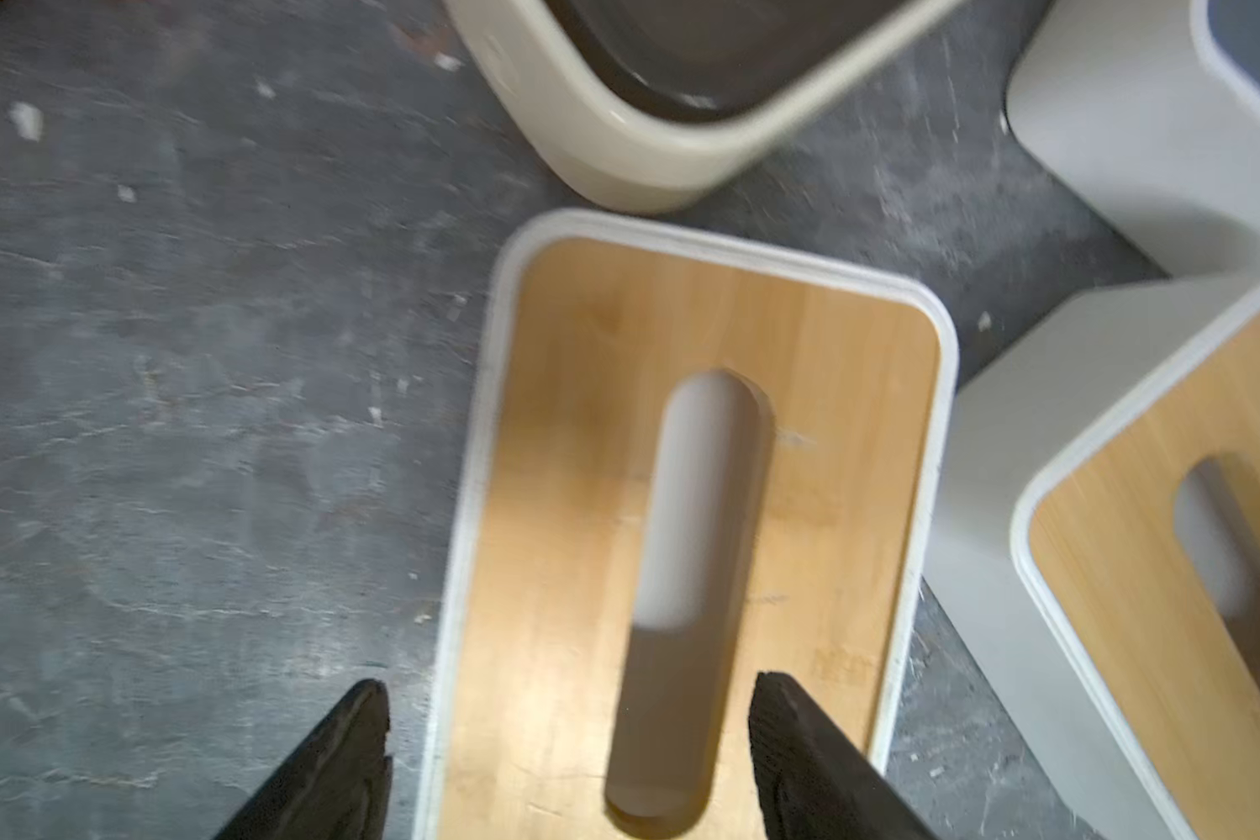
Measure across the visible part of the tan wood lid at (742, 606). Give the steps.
Actual span ≈ 12.7 cm
Edge pixels: (449, 558), (909, 634)
Span in the image = √((909 − 449)² + (634 − 558)²) = 466 px
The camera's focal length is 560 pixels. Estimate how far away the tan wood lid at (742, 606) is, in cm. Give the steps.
Distance = focal length × actual span / span in the image = 560 × 12.7 / 466 = 15.3 cm
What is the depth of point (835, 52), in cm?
13.1
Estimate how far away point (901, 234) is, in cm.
20.9
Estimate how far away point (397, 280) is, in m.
0.190
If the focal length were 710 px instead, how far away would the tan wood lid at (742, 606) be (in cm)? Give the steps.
Distance = focal length × actual span / span in the image = 710 × 12.7 / 466 = 19.3 cm
